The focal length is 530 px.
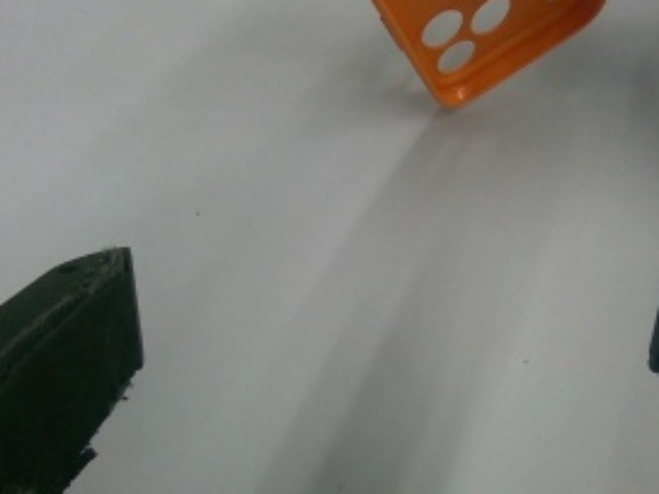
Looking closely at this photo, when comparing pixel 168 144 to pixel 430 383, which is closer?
pixel 430 383

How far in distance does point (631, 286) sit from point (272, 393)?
5.39 inches

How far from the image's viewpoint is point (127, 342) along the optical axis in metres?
0.083

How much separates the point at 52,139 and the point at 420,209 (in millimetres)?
147

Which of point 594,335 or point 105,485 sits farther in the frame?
point 594,335

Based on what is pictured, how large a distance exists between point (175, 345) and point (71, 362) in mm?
102

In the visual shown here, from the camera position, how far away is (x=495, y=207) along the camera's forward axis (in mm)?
207

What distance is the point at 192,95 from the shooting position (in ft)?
0.739

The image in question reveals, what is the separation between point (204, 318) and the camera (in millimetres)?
176

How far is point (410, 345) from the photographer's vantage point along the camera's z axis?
0.176 metres

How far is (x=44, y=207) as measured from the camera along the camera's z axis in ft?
0.634

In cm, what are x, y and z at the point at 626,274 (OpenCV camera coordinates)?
(11.3, 1.1, 19.5)

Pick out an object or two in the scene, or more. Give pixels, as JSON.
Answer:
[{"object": "case", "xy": [490, 3]}]

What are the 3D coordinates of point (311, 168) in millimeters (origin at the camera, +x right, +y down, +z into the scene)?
(-7, -31, 210)

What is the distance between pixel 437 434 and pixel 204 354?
7.7 cm

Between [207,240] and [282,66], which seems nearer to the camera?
[207,240]

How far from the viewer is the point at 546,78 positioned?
24.6 cm

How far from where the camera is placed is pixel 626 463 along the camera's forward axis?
0.161 meters
